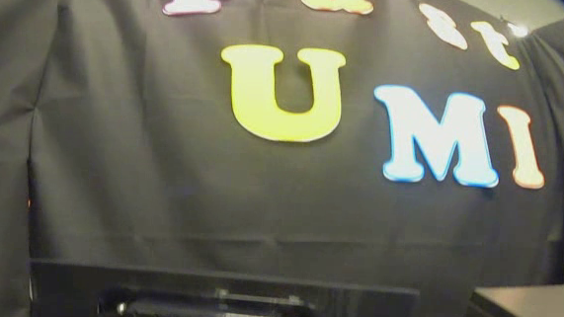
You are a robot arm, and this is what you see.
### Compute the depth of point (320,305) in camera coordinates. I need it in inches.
9.0 in

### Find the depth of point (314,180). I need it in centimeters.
81.6 cm

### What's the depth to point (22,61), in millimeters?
619 mm

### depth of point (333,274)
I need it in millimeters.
758 mm

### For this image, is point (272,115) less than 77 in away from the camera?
yes

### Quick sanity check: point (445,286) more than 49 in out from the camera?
no

